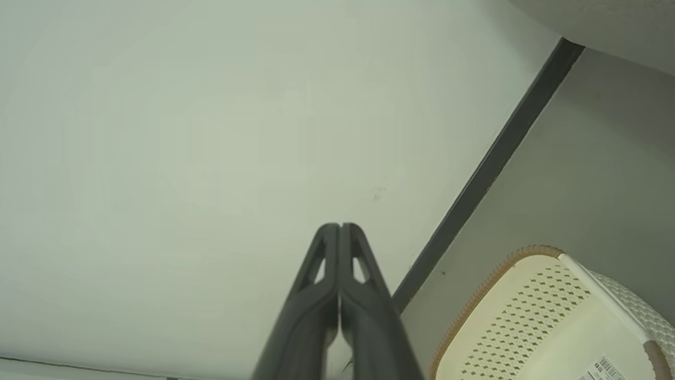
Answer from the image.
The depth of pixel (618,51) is 38 cm.
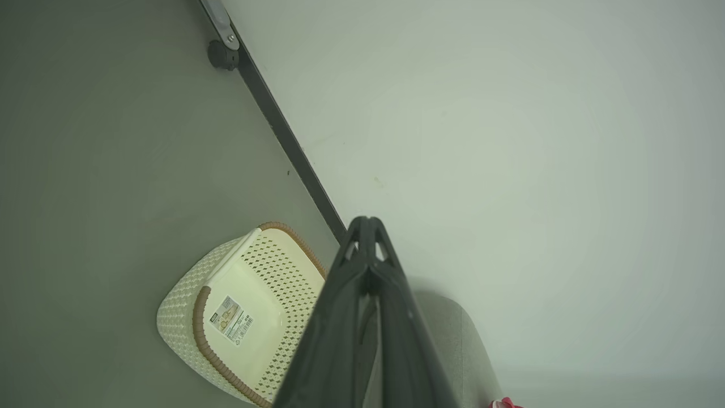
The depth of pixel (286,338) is 60 cm.
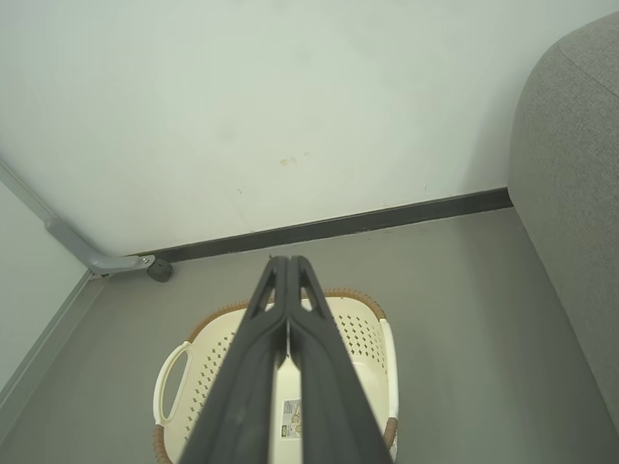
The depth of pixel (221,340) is 53 cm.
